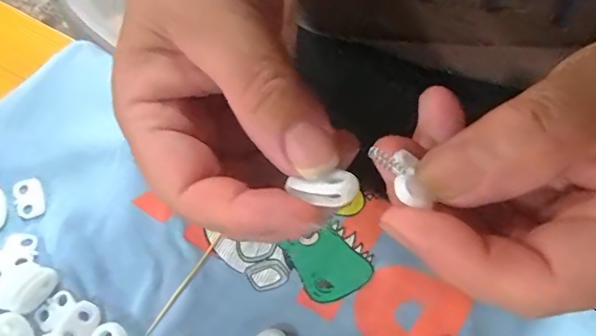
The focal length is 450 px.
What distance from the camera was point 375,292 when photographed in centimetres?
19.9

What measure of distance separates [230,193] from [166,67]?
45mm

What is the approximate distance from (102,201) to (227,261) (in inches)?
2.69

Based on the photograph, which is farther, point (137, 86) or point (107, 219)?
point (107, 219)

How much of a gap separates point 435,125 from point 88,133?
0.17 metres

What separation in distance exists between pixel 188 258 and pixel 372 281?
85 millimetres

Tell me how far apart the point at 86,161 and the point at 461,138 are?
0.602 ft

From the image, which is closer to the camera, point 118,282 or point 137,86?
point 137,86

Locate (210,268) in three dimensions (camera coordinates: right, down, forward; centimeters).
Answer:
(-4.0, 4.7, 20.8)

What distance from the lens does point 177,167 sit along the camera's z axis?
0.14m

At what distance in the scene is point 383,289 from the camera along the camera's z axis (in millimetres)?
200

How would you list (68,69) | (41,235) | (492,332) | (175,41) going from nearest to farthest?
(175,41)
(492,332)
(41,235)
(68,69)

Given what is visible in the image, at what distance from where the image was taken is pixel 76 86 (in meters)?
0.24

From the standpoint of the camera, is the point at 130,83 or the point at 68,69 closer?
the point at 130,83

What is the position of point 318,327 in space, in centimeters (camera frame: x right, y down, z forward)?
(0.9, 7.0, 19.5)

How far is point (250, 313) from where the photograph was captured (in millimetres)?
199

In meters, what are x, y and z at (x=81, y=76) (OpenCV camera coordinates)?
(-0.110, -0.046, 0.242)

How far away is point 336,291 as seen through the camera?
201 mm

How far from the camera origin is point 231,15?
13.5 cm

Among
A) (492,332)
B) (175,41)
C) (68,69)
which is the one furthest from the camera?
(68,69)

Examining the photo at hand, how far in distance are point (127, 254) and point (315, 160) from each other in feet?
0.40

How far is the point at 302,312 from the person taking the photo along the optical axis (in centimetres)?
19.8

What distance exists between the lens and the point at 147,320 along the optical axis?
0.654ft
